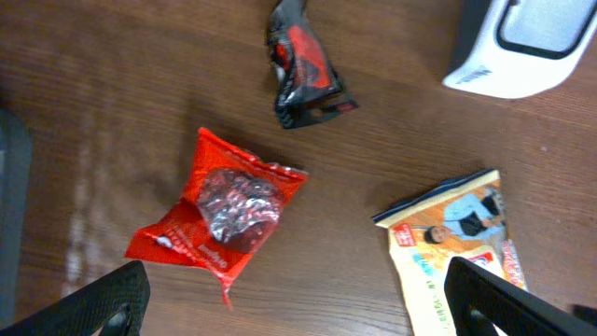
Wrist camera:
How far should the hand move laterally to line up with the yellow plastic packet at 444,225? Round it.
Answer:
Right 15 centimeters
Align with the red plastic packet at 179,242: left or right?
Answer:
Left
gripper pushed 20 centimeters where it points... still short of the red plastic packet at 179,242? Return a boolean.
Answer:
False
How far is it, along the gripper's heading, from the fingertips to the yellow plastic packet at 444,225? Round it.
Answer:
~18 centimeters
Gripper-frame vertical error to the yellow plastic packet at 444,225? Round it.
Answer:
Down 12 centimeters
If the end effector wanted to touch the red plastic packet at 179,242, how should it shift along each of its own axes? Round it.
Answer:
Left 10 centimeters, down 10 centimeters and forward 14 centimeters
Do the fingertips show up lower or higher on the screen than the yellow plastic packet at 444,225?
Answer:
Lower
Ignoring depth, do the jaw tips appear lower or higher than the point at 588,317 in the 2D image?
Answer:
Higher
